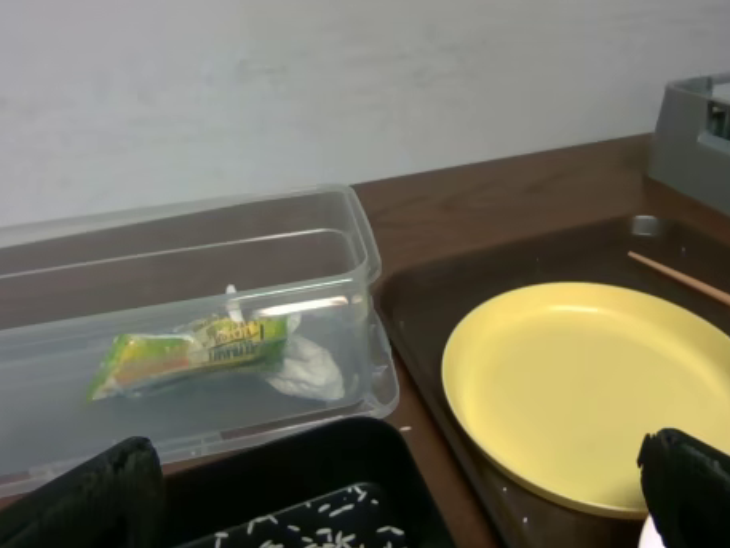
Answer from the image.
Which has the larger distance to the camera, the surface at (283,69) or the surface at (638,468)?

The surface at (283,69)

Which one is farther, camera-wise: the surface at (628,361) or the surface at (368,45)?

The surface at (368,45)

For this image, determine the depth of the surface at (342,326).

29.6 centimetres

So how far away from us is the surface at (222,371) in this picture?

32.5 centimetres

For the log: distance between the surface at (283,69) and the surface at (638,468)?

48.2 centimetres

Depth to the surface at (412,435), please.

29.7 centimetres

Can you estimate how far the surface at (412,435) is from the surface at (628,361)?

15.2 centimetres

